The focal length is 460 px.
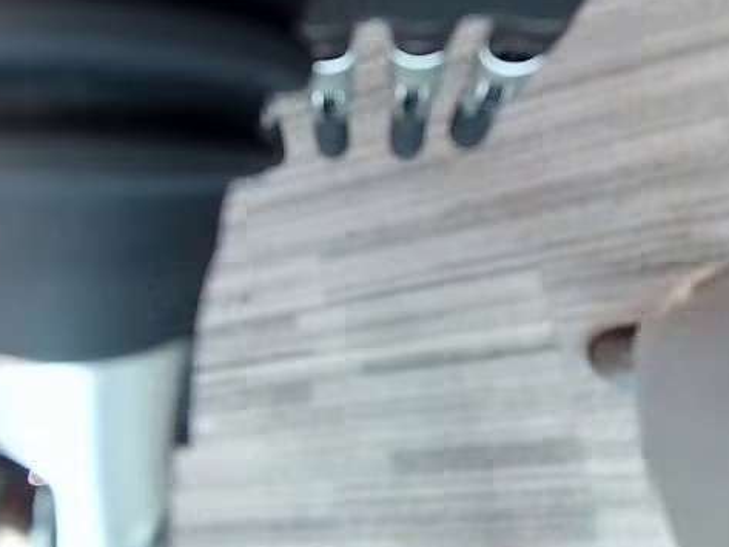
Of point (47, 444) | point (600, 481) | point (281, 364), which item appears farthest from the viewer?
point (281, 364)

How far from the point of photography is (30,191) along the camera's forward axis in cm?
5.4

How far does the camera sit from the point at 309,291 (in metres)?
0.61

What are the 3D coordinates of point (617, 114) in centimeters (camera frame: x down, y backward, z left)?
(-17.4, -51.8, -27.5)

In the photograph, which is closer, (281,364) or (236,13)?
(236,13)

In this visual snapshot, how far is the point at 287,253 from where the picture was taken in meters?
0.63

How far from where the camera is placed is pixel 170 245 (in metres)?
0.07

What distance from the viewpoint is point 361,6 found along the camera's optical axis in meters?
0.08

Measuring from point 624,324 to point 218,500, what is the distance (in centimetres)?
55.5

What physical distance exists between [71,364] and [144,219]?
0.03 metres

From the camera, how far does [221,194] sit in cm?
7.6

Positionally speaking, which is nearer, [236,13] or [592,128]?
[236,13]

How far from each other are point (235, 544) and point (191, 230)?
26.87 inches

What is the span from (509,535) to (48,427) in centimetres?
56.6

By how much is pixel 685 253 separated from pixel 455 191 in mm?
240

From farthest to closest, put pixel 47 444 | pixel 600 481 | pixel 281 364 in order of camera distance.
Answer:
pixel 281 364 > pixel 600 481 > pixel 47 444

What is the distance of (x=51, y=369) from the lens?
0.235ft

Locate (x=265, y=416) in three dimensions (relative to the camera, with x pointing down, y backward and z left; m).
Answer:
(0.192, -0.623, 0.133)

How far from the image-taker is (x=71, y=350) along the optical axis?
7.2 centimetres

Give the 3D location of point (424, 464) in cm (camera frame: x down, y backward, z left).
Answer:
(22.3, -55.8, -6.9)

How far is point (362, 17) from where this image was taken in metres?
0.08

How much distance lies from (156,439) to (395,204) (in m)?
0.52

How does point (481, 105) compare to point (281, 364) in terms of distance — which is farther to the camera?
point (281, 364)
